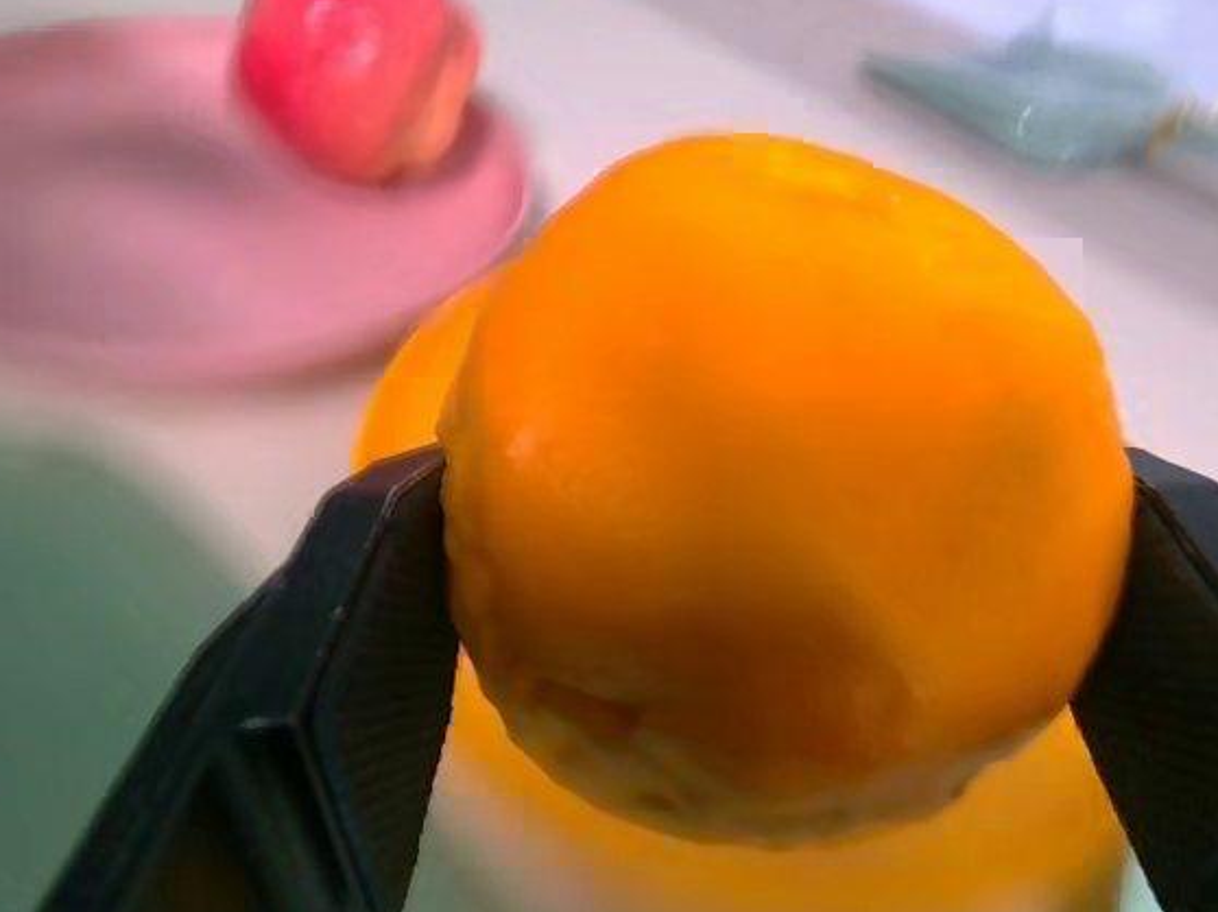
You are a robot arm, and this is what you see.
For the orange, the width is 2.4 in.
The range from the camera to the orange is 2.5 in.
